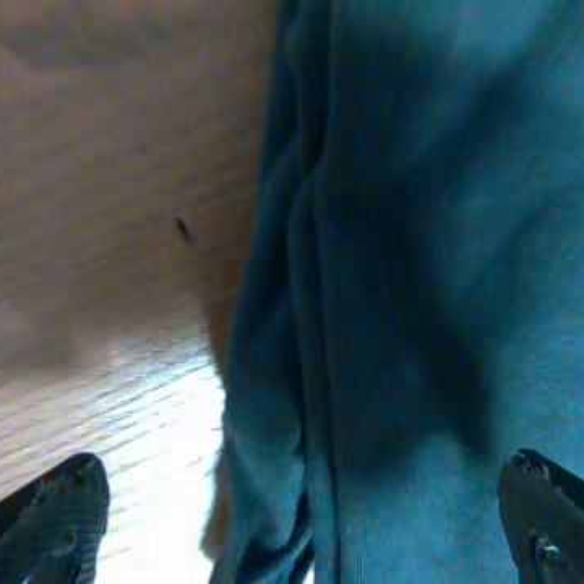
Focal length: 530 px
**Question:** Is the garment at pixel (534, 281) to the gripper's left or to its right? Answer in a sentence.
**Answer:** Compared with the jaws, the garment at pixel (534, 281) is off to the right.

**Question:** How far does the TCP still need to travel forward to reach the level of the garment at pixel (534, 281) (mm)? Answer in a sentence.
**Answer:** Along the gripper's pointing direction, the garment at pixel (534, 281) lies ahead of the fingertips by 35 mm.

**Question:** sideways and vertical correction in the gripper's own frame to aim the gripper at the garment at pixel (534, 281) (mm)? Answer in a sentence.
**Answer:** It's 51 mm to the right and 23 mm up in the gripper's frame.

